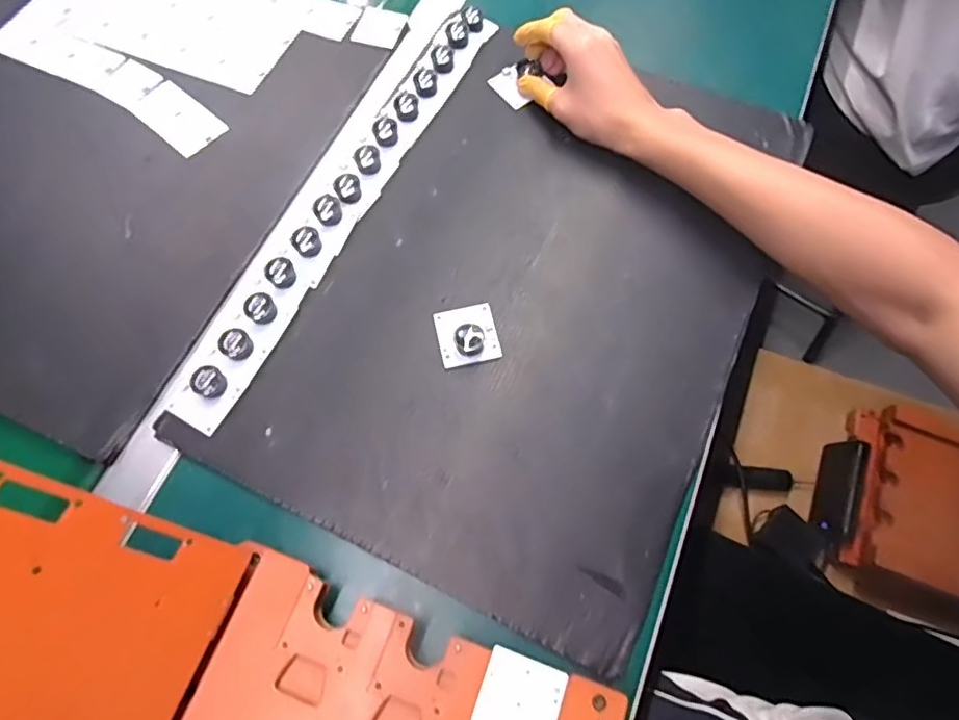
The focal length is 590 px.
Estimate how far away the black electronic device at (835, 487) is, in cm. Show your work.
Edges: (856, 440), (837, 545)
Physical size: about 16.3 cm
Size in the image = sqrt((856 - 837)^2 + (545 - 440)^2) = 107 px
Depth = focal length * physical size / size in the image = 590 * 16.3 / 107 = 89.9 cm
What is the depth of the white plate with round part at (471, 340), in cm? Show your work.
Edges: (437, 342), (496, 329)
Physical size: about 4.6 cm
Size in the image = sqrt((496 - 437)^2 + (342 - 329)^2) = 60 px
Depth = focal length * physical size / size in the image = 590 * 4.6 / 60 = 45.2 cm
